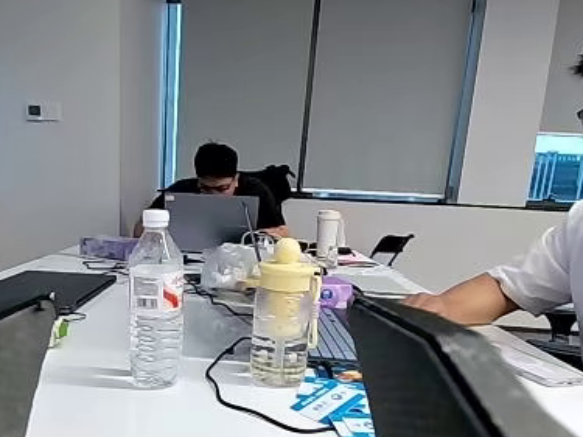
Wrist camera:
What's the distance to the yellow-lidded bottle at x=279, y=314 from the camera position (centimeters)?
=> 64.6
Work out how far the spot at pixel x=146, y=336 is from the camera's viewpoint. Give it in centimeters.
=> 57.1
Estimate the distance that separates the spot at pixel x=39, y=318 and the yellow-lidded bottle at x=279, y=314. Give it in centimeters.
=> 57.6
